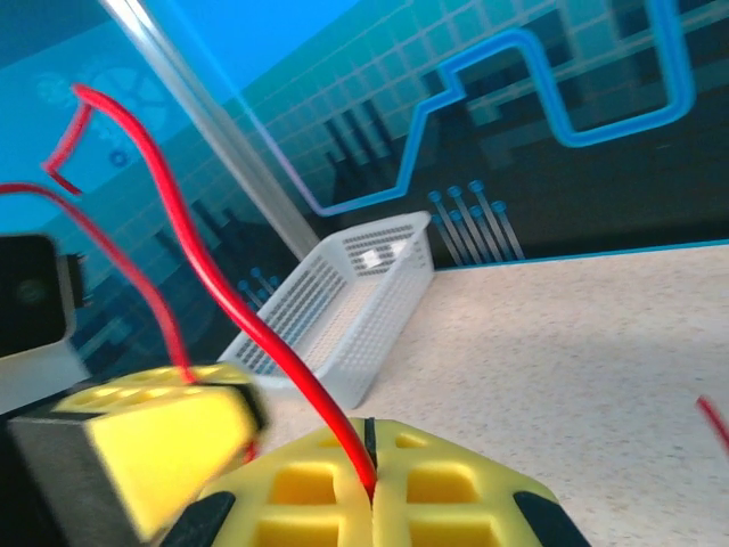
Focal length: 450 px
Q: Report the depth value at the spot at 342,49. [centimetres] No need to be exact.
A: About 59 centimetres.
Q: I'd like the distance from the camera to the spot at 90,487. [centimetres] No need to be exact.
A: Its depth is about 12 centimetres.
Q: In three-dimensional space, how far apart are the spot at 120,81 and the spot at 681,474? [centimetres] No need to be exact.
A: It comes to 88 centimetres.
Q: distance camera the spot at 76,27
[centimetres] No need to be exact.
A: It's 68 centimetres away.
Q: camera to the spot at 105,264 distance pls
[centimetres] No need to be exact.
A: Its depth is about 69 centimetres.
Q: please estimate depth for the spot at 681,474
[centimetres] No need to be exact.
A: 33 centimetres.
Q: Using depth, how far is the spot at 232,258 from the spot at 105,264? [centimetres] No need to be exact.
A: About 21 centimetres, straight-line.
